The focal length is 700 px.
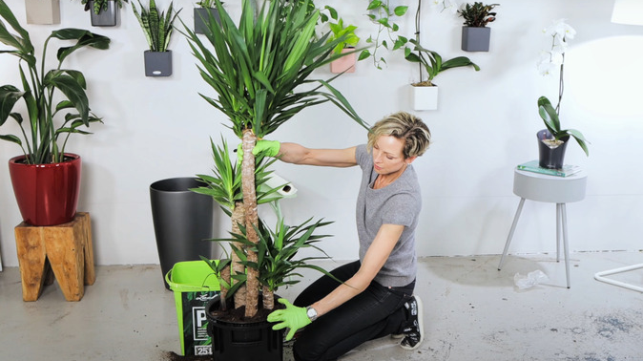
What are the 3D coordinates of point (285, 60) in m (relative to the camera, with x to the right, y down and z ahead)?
(-0.11, -0.38, 2.22)

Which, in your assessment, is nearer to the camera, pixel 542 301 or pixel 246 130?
pixel 246 130

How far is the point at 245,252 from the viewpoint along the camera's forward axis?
244 cm

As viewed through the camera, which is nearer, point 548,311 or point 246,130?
point 246,130

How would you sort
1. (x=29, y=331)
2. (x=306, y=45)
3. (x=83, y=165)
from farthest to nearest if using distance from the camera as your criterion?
1. (x=83, y=165)
2. (x=29, y=331)
3. (x=306, y=45)

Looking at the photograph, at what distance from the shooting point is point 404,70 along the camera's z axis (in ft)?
12.1

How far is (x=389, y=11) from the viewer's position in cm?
355

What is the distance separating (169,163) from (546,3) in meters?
2.14

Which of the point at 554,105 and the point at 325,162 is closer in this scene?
the point at 325,162

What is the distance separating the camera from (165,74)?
11.3ft

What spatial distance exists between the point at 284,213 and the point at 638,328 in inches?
69.9

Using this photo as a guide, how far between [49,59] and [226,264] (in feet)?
5.43

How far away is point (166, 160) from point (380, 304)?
148cm

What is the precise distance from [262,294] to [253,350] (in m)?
0.23

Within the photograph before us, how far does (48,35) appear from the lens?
11.1 ft

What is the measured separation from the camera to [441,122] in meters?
3.76

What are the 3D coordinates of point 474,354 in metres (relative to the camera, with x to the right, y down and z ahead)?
(0.62, 0.70, 2.83)

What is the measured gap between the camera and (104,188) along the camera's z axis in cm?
361

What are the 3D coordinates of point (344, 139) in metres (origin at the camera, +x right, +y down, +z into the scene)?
(0.12, -0.21, 3.70)

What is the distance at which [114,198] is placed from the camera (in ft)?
11.9

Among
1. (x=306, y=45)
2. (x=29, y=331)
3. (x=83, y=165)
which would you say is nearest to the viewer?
(x=306, y=45)

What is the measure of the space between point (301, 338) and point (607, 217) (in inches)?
85.5

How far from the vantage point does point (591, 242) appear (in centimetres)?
403
